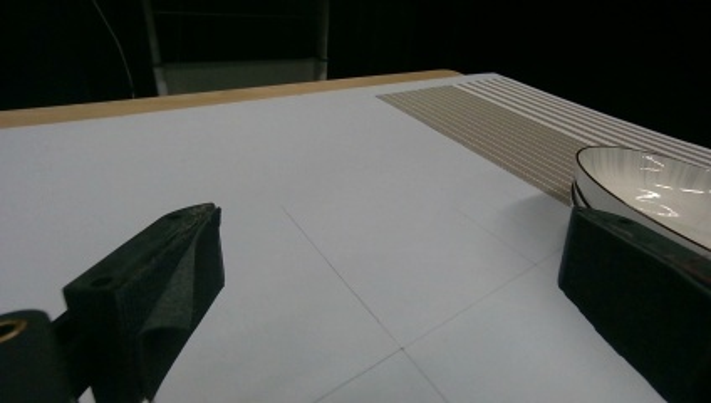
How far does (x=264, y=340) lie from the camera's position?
7.02 inches

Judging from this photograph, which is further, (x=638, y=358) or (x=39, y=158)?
(x=39, y=158)

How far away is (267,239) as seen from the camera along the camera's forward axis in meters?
0.238

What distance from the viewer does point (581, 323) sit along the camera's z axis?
209mm

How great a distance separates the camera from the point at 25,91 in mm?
1184

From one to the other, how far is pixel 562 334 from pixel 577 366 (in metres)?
0.019

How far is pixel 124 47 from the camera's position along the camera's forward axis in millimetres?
1329

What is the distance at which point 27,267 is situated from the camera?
0.643 ft

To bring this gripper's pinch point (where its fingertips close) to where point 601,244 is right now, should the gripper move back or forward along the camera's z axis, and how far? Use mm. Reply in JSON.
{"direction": "back", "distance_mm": 33}

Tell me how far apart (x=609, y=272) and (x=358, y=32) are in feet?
5.348

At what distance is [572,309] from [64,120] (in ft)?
1.533

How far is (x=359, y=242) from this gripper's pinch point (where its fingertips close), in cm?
13.4

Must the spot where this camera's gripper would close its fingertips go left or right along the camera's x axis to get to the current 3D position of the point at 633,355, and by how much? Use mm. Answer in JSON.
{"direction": "right", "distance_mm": 46}

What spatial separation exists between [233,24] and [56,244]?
4.947 feet

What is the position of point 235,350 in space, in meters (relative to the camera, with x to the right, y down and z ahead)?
(-0.057, 0.070, 0.172)

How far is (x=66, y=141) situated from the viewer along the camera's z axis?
30.7cm

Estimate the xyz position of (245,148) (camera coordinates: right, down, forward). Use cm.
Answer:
(-10.1, -4.9, 33.3)

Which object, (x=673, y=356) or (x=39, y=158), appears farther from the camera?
(x=39, y=158)

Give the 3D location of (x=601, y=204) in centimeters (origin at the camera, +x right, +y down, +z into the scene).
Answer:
(15.9, 0.1, 23.4)

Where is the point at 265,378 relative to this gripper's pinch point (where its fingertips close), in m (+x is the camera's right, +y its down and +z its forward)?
(-0.050, 0.072, 0.050)

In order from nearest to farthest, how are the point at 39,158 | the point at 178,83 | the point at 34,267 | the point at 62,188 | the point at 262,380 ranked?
1. the point at 262,380
2. the point at 34,267
3. the point at 62,188
4. the point at 39,158
5. the point at 178,83

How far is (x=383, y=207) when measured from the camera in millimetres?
282

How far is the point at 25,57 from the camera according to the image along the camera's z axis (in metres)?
1.149

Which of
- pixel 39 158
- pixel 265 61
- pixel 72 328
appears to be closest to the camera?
pixel 72 328

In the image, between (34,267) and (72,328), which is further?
(34,267)

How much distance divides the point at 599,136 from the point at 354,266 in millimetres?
394
